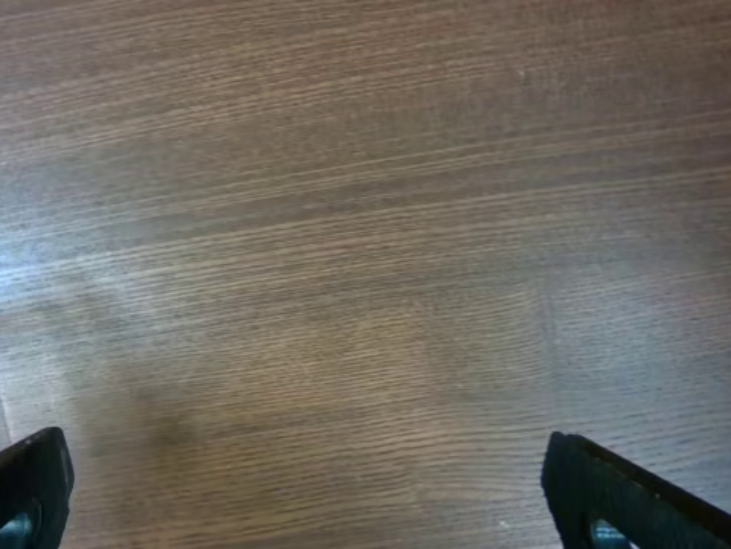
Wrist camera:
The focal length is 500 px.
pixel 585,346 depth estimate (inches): 10
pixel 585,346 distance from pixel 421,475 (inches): 4
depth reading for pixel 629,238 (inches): 10
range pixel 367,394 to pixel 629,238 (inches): 6
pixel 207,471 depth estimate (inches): 9
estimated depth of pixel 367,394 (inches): 10
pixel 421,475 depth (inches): 10
